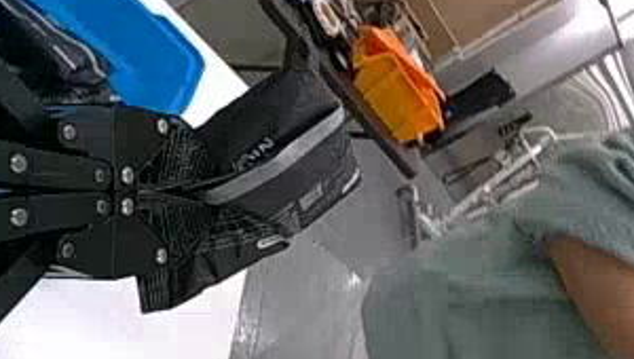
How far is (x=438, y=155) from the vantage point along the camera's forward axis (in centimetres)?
473.2

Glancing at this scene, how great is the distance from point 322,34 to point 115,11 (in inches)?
33.48

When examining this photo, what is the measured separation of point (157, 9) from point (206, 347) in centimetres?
49.5

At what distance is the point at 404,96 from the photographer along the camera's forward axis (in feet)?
4.595

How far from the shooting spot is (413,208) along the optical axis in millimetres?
3379

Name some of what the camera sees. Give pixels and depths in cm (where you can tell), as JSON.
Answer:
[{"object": "blue bin", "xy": [144, 41], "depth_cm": 57.8}, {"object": "black package", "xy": [284, 153]}]

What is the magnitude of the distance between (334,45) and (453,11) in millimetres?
2541

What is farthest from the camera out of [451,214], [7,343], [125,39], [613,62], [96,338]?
[613,62]

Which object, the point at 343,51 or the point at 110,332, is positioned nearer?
the point at 110,332

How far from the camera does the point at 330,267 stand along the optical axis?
226.7 centimetres

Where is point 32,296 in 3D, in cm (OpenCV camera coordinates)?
(-22.2, 9.3, 38.0)

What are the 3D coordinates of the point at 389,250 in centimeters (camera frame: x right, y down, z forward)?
(47.0, 45.3, 289.9)

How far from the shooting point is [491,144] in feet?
15.154

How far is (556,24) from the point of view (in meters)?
4.088

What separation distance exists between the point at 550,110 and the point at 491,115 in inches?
22.55

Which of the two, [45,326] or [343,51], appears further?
[343,51]

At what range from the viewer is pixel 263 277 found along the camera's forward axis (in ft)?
6.041

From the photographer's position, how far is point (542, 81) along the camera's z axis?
430.5cm
